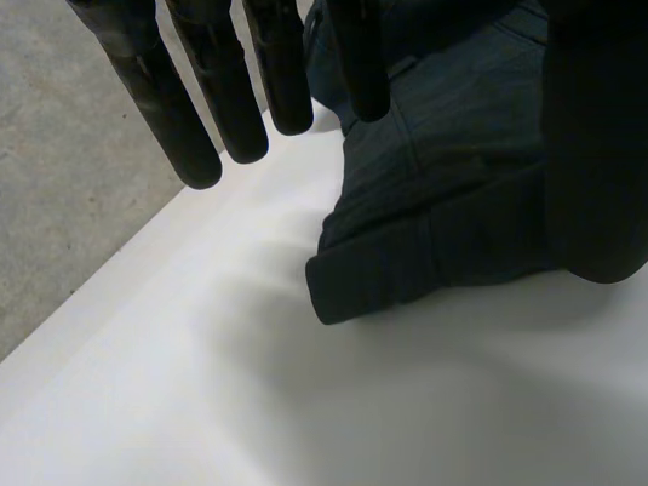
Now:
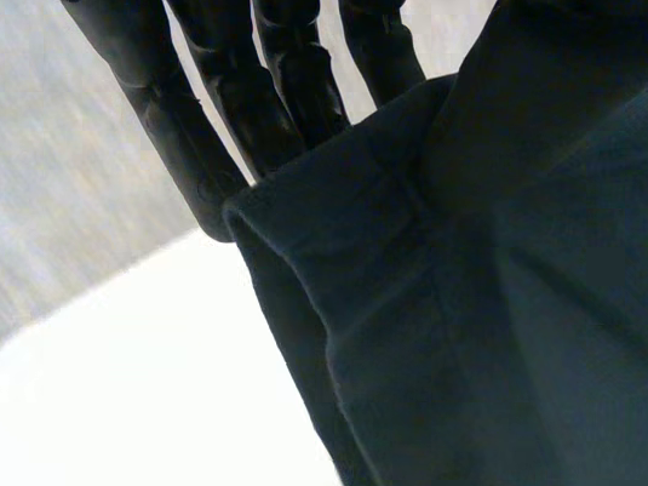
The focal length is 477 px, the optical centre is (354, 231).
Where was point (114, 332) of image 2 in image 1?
out of view
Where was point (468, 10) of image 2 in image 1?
out of view
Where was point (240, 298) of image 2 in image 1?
[164, 358]
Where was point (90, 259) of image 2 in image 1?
out of view
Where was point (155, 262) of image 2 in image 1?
[16, 359]
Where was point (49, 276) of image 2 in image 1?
out of view
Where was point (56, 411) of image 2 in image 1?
out of view
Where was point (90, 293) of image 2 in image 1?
out of view
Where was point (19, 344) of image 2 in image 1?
out of view
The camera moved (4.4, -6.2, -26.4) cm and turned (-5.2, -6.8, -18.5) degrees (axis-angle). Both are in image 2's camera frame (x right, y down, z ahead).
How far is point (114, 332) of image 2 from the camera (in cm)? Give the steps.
Match in image 1: out of view, so can't triangulate
Depth by eye ≈ 56.9 cm
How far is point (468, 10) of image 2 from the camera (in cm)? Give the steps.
Match in image 1: out of view, so can't triangulate
Depth by eye ≈ 82.6 cm
